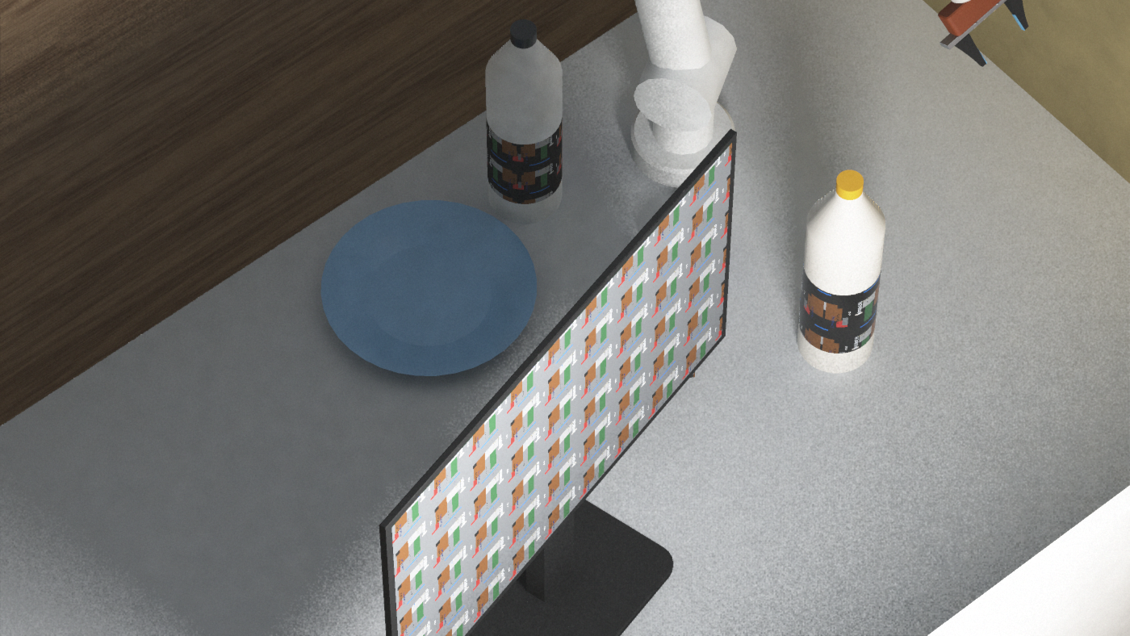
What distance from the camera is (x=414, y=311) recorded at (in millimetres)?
5040

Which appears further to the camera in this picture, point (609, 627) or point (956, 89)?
point (956, 89)

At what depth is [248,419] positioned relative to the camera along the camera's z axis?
4.958 m

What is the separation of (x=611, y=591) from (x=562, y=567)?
6.2 cm

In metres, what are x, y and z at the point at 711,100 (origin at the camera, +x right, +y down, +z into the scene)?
(0.170, -0.252, 5.019)

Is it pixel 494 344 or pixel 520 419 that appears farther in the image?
pixel 494 344

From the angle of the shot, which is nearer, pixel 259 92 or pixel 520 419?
pixel 520 419

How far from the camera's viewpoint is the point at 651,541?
4.853 m

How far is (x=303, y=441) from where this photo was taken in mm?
4941

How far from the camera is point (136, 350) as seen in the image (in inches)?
197.34

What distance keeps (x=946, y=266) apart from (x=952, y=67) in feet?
0.979

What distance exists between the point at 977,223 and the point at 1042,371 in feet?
0.724

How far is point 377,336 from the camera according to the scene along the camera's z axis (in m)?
5.015

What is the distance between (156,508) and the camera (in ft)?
16.039

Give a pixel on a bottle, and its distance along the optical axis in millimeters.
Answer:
(524, 127), 4965 millimeters

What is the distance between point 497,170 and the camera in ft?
16.577

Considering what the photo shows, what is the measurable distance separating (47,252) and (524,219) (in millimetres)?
567

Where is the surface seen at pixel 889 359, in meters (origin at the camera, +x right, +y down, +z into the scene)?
(0.374, 0.048, 5.007)
